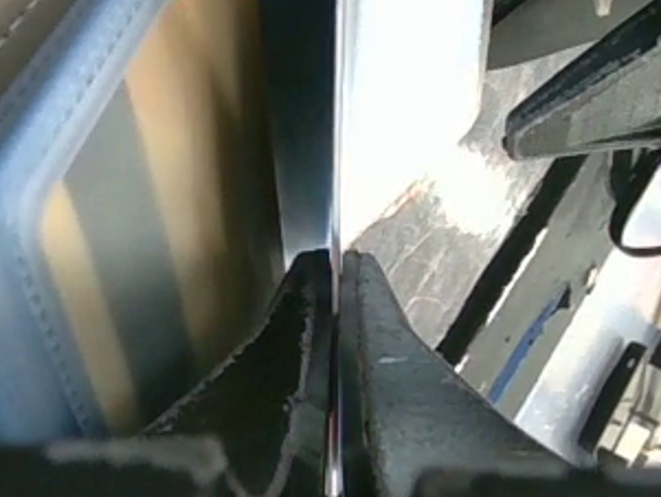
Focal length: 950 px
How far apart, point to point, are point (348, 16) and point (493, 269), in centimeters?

That's roughly 18.5 cm.

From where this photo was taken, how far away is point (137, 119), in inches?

Around 4.1 in.

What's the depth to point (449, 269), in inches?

Roughly 10.6 in.

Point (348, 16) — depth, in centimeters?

Looks like 13.8 cm.

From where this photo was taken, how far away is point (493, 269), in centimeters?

It's 31.2 cm away.

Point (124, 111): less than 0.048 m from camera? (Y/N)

N

